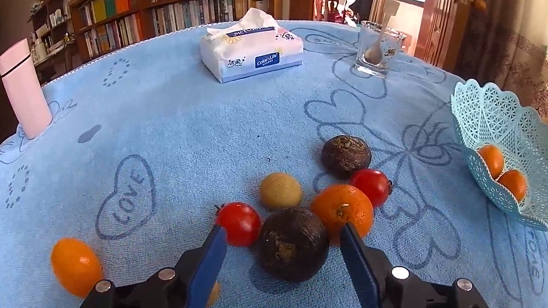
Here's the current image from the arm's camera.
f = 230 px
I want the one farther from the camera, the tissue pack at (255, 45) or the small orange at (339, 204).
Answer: The tissue pack is more distant.
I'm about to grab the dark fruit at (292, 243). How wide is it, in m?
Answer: Just about 0.037 meters.
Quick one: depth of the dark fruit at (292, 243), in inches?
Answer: Estimated at 4.4 inches.
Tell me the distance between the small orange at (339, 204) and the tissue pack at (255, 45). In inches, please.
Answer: The distance is about 9.0 inches.
